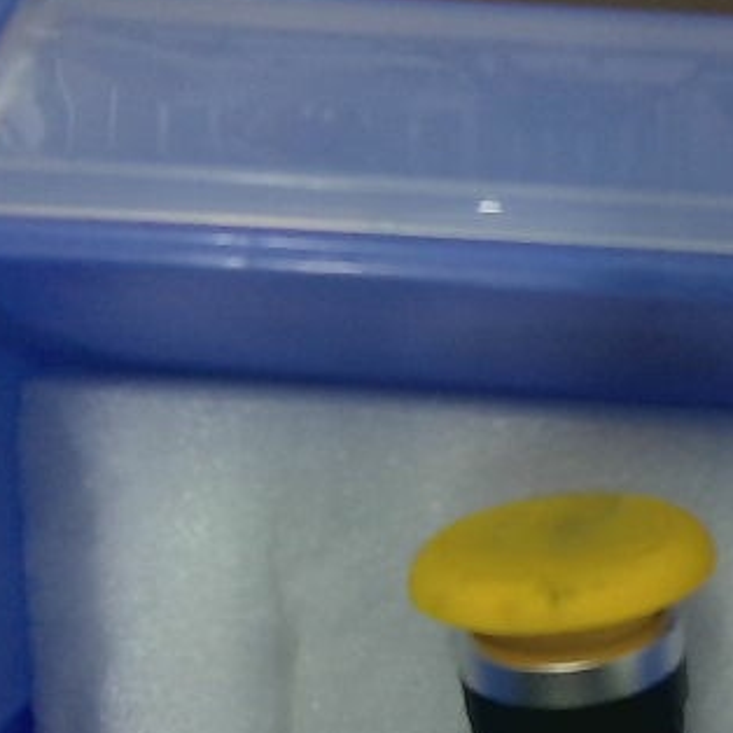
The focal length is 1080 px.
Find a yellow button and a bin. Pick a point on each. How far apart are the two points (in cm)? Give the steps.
Yellow button: pixel (589, 559), depth ≈ 14.5 cm
Bin: pixel (17, 178), depth ≈ 11.9 cm
Gap in the image plane ≈ 7.8 cm
Depth gap = 14.5 − 11.9 = 2.6 cm
Total distance = √(gap in the image plane² + depth gap²) = √(7.8² + 2.6²) = 8.2 cm
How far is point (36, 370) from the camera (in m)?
0.16
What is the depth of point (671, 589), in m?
0.14
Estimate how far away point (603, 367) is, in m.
0.15
